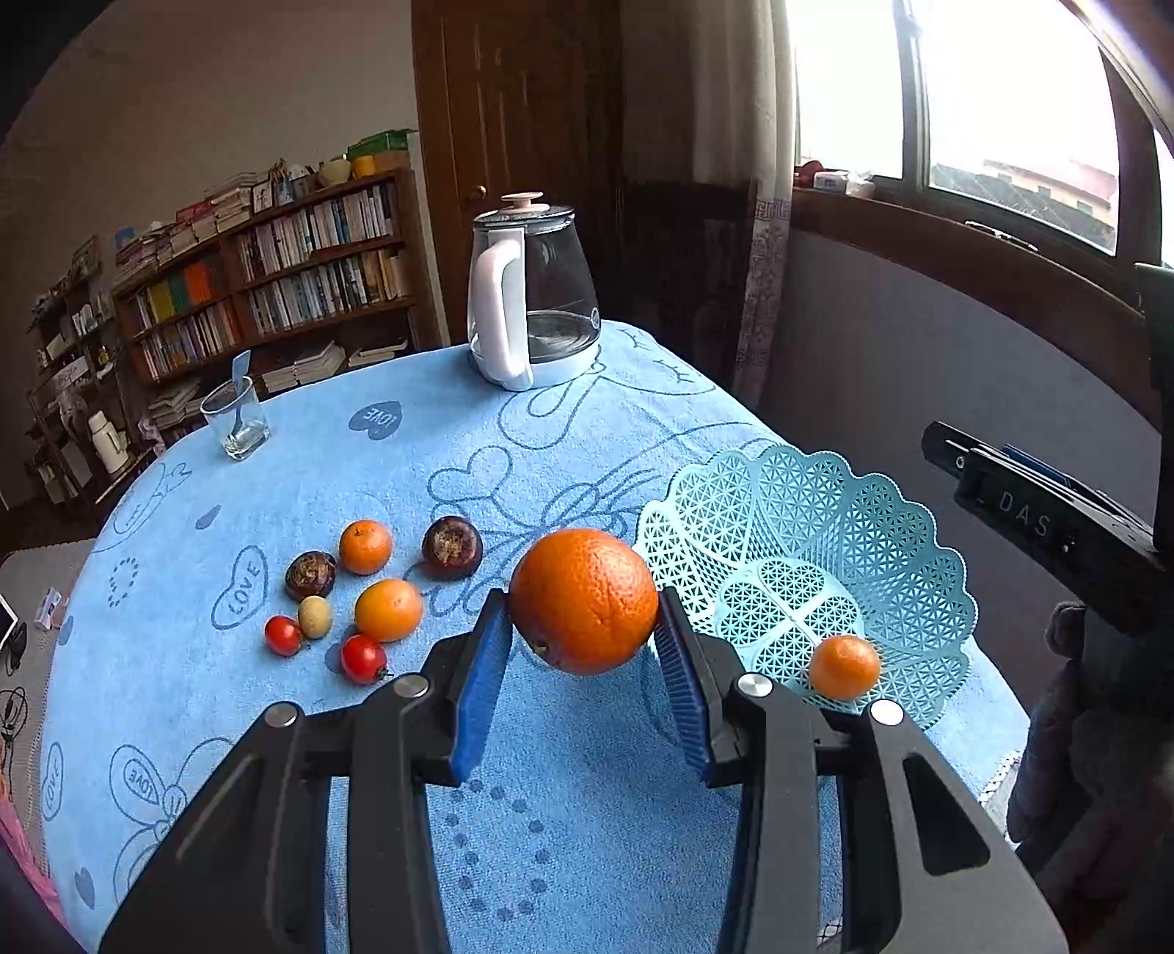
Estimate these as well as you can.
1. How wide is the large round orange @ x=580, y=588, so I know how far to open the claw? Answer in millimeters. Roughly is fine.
The large round orange @ x=580, y=588 is roughly 35 mm across.
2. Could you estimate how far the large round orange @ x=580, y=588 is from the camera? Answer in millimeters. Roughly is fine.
The distance from the camera to the large round orange @ x=580, y=588 comes out to 100 mm.
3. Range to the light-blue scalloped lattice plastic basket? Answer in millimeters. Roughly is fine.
In this image, the depth of the light-blue scalloped lattice plastic basket is roughly 295 mm.
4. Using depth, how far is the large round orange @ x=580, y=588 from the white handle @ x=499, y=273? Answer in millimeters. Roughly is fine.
The 3D distance between the large round orange @ x=580, y=588 and the white handle @ x=499, y=273 comes to 340 mm.
